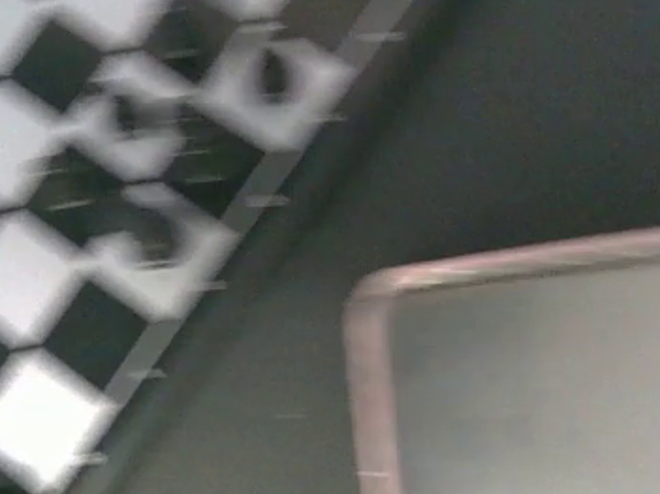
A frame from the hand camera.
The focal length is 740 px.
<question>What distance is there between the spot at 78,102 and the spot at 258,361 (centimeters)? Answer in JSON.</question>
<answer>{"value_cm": 10.1}</answer>
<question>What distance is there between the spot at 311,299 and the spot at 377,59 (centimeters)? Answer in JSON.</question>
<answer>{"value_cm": 7.8}</answer>
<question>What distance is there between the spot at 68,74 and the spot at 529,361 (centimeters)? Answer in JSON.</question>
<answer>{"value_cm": 17.2}</answer>
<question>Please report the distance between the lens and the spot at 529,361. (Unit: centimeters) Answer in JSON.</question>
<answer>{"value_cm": 22.7}</answer>
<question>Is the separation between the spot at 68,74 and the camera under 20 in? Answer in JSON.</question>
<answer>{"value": true}</answer>
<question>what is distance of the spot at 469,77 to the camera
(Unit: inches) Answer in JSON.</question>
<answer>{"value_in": 9.8}</answer>
